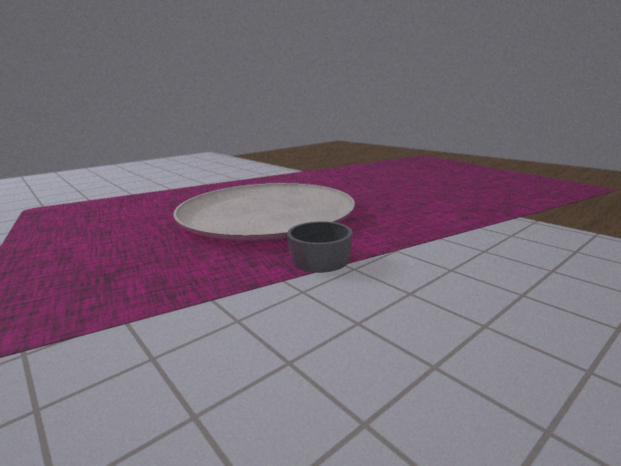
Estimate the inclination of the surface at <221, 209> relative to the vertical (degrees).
90
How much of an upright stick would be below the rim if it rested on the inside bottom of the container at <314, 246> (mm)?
15
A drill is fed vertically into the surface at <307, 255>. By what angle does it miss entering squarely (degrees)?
85
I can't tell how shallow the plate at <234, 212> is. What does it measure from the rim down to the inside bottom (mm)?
9
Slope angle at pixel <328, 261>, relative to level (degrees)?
83
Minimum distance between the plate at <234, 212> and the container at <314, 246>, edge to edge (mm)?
8
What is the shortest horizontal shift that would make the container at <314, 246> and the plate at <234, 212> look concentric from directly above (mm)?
110
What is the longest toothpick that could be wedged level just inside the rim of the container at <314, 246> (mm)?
38
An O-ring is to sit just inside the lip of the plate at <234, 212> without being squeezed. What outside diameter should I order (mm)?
157
